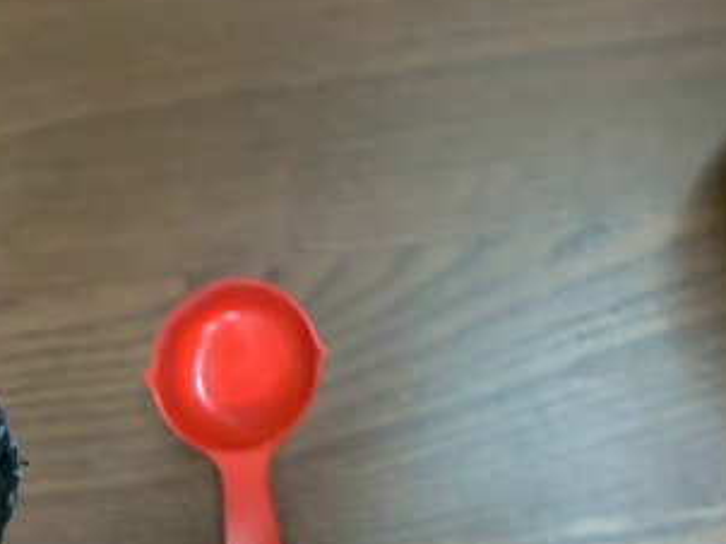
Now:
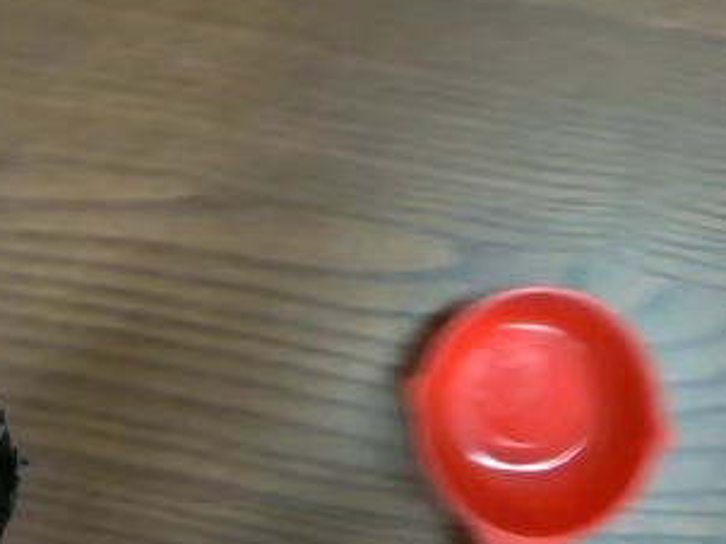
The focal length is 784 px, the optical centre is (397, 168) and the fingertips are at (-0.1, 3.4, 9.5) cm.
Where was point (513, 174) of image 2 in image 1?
[215, 218]
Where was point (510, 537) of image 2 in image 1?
[233, 456]
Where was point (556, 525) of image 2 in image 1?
[263, 439]
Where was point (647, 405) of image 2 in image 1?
[315, 345]
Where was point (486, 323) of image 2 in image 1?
[193, 321]
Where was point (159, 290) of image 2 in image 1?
out of view
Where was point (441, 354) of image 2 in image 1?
[166, 352]
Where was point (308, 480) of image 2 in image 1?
[112, 471]
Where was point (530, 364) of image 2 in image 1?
[231, 340]
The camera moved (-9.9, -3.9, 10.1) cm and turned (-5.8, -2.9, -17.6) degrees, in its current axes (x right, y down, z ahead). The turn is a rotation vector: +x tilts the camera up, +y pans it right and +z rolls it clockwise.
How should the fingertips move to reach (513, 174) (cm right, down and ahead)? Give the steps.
Match in image 1: (215, 218)
Lens distortion: small
Without the rotation = (215, 218) rotated by (5.8, 2.9, 17.6) degrees = (261, 89)
Shift in x = 261 - 513 = -252 px
Pixels from centre = 261 - 397 = -136 px
Depth = (focal length × move right - pixels from centre × move ahead) / shift = (784 × (-9.9) - (-136) × 10.1) / (-252) = (-7761.6 - (-1373.6)) / (-252) = -6388 / (-252) = 25.3 cm
Right of the camera = (x - centre x) × depth / focal length = (513 - 397) × 25.3 / 784 = 3.7 cm
Down from the camera = (y - centre y) × depth / focal length = (174 - 168) × 25.3 / 784 = 0.2 cm
Offset = (right, down, depth) - fingertips = (3.7, 0.2, 25.3) - (-0.1, 3.4, 9.5) = (3.8, -3.2, 15.8) cm
Between the fingers? no
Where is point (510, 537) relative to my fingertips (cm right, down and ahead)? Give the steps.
Match in image 1: (233, 456)
Lens distortion: small
Without the rotation = (233, 456) rotated by (5.8, 2.9, 17.6) degrees = (213, 313)
Shift in x = 213 - 510 = -297 px
Pixels from centre = 213 - 397 = -184 px
Depth = (focal length × move right - pixels from centre × move ahead) / shift = (784 × (-9.9) - (-184) × 10.1) / (-297) = (-7761.6 - (-1858.4)) / (-297) = -5903.2 / (-297) = 19.9 cm
Right of the camera = (x - centre x) × depth / focal length = (510 - 397) × 19.9 / 784 = 2.9 cm
Down from the camera = (y - centre y) × depth / focal length = (537 - 168) × 19.9 / 784 = 9.4 cm
Offset = (right, down, depth) - fingertips = (2.9, 9.4, 19.9) - (-0.1, 3.4, 9.5) = (3.0, 6.0, 10.4) cm
Between the fingers? no
